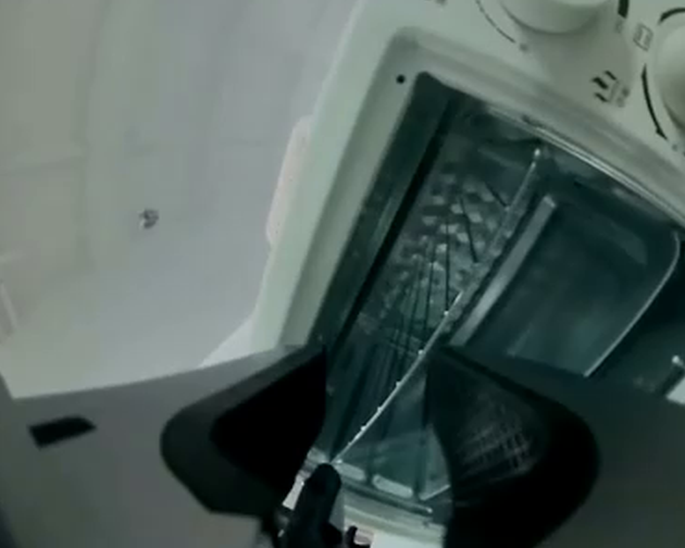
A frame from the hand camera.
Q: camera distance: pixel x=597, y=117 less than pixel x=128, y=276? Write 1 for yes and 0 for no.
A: 1
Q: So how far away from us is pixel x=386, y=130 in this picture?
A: 8 centimeters
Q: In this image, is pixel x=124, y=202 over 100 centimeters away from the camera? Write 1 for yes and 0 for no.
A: 1
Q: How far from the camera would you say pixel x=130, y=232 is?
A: 275 centimeters
